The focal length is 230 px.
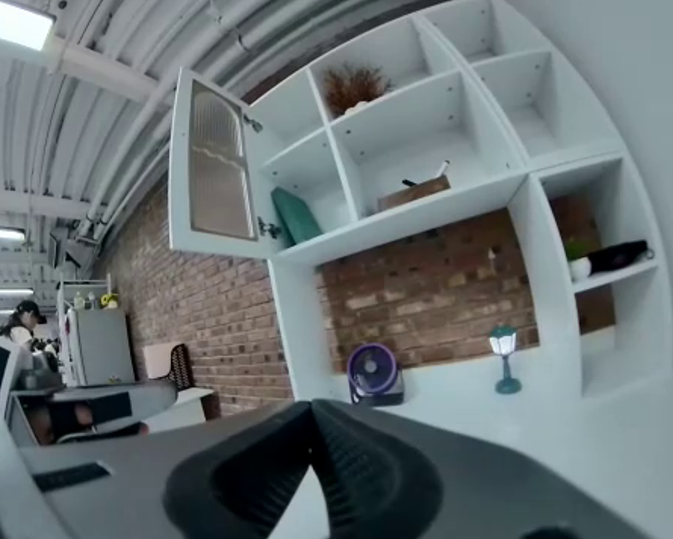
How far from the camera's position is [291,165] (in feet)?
2.392

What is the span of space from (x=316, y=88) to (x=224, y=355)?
130.6 cm

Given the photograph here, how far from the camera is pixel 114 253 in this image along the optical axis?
2117 millimetres

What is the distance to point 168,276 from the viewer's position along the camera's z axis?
143.9 centimetres

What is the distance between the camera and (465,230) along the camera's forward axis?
71.8cm

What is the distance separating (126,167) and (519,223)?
282.8 centimetres

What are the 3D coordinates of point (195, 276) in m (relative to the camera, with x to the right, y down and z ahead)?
(-0.886, 0.034, 1.283)

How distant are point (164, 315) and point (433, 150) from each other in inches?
77.13

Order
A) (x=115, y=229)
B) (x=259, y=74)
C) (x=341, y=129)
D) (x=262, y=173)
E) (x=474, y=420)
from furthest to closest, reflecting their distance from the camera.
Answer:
(x=115, y=229)
(x=259, y=74)
(x=262, y=173)
(x=341, y=129)
(x=474, y=420)

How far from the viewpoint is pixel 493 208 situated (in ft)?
1.990

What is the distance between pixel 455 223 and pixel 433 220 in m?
0.169

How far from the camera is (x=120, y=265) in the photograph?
1.976 m

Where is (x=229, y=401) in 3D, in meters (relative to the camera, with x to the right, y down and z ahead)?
(-0.610, 0.765, 1.105)

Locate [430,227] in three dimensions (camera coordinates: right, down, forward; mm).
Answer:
(294, -131, 696)

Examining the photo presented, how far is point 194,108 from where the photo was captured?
514 millimetres

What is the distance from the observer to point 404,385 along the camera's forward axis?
665mm

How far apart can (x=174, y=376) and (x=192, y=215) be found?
4.168ft

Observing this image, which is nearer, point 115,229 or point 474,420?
point 474,420

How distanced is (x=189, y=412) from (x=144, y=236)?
1626 mm

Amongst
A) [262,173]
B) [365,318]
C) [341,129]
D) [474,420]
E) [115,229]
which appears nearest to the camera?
[474,420]

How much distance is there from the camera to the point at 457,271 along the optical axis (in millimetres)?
720

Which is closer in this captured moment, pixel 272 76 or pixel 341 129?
pixel 341 129

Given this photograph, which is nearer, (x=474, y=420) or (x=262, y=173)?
(x=474, y=420)
